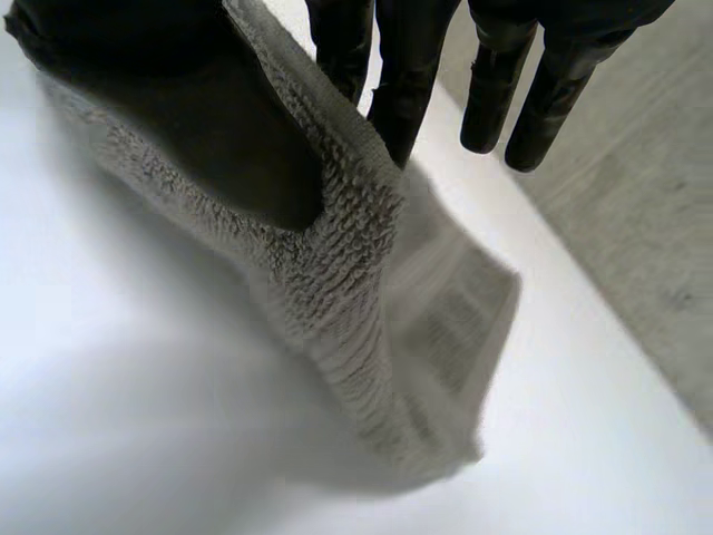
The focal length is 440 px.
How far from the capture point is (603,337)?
51.2 cm

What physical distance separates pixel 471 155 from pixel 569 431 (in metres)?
0.420

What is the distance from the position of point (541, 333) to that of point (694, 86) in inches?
14.39

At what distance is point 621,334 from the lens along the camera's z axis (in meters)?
0.544

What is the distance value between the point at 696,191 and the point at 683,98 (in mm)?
114

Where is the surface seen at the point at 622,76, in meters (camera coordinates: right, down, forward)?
(0.356, -0.248, 0.574)

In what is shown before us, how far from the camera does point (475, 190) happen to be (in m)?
0.579

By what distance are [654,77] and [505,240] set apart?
0.285 m

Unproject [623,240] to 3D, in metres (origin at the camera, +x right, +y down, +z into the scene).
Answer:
(0.354, -0.031, 0.571)

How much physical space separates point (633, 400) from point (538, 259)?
186 mm

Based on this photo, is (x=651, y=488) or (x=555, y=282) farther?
(x=555, y=282)

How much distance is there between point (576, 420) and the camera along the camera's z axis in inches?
14.88

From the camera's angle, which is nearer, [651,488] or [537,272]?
[651,488]

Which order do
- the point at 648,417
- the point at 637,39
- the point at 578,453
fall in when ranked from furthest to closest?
the point at 637,39 → the point at 648,417 → the point at 578,453

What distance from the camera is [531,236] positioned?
0.583m

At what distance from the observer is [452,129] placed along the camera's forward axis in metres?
0.680

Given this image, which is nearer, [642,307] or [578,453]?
[578,453]

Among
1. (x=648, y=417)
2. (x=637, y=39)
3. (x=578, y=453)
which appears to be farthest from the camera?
(x=637, y=39)

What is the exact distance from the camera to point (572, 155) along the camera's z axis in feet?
2.035

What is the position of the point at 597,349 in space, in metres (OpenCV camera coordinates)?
(0.272, 0.095, 0.484)

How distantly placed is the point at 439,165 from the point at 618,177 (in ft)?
0.793

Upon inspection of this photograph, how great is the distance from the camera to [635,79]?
56.2cm

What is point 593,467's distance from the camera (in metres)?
0.354
